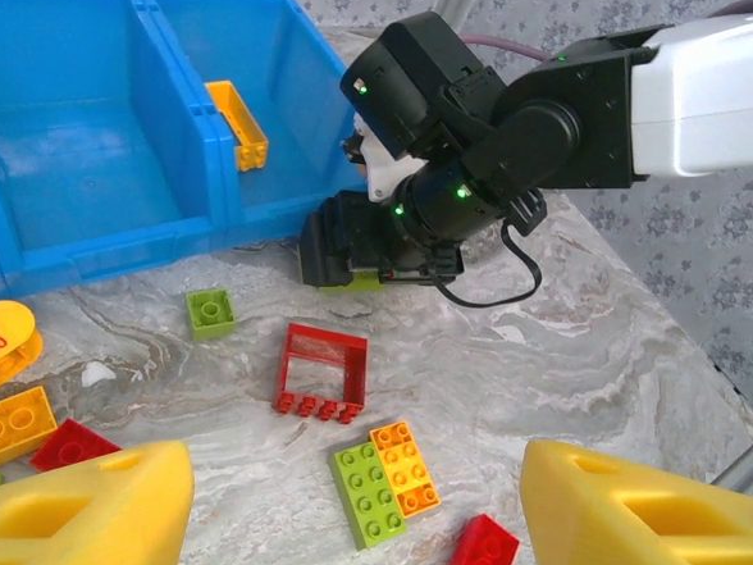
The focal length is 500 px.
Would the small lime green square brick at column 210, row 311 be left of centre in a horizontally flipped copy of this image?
no
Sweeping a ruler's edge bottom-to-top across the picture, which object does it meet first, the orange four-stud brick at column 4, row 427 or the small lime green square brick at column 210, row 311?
the orange four-stud brick
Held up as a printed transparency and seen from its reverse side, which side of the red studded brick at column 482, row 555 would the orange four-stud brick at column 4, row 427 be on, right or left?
right
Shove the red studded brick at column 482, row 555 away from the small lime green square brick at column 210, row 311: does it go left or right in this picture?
right
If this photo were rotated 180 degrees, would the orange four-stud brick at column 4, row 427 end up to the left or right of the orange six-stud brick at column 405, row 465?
right
